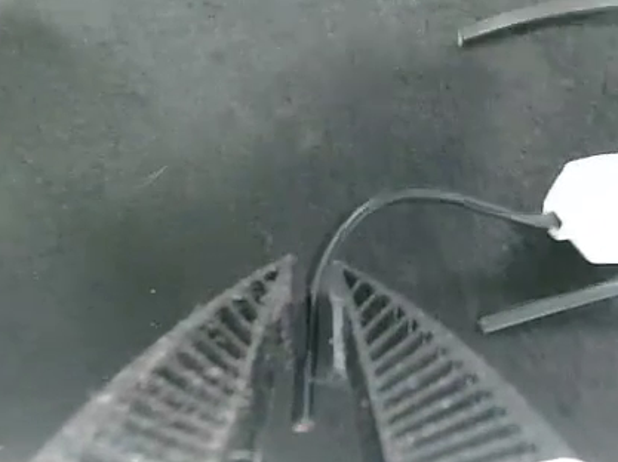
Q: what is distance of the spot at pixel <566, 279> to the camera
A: Roughly 20.8 cm from the viewpoint.
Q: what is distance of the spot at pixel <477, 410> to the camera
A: Roughly 9.1 cm from the viewpoint.
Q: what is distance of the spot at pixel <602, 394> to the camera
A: Roughly 20.4 cm from the viewpoint.
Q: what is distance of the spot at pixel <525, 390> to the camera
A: Roughly 19.8 cm from the viewpoint.
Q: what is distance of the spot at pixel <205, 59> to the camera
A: Roughly 19.7 cm from the viewpoint.
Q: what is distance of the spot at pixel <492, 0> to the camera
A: Roughly 22.3 cm from the viewpoint.
